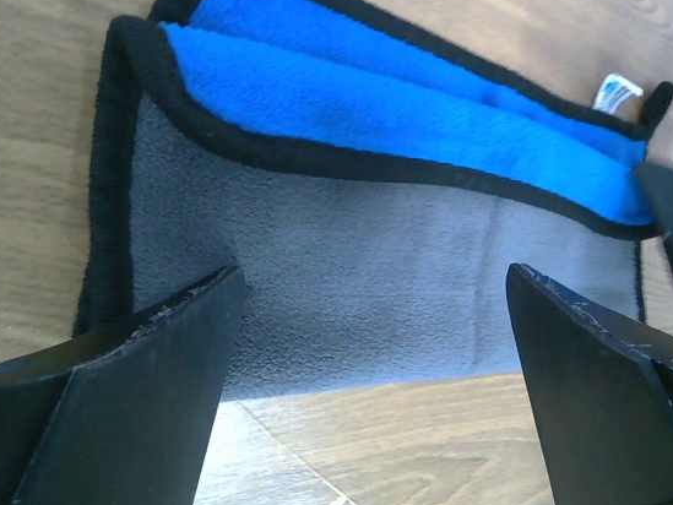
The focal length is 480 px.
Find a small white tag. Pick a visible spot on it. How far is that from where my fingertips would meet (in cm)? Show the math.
Where the fingertips would meet: pixel (370, 271), depth ≈ 14.9 cm
Small white tag: pixel (617, 88), depth ≈ 26.4 cm
Ahead = object depth − fingertip depth = 26.4 − 14.9 = 11.5 cm
Right of the fingertips ≈ 13.6 cm
Down from the fingertips ≈ -8.7 cm
Straight-line distance = √(ahead² + right² + down²) = √(11.5² + 13.6² + (-8.7)²) = 19.8 cm
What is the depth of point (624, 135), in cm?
26.6
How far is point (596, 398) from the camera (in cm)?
8.9
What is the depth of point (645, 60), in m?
0.279
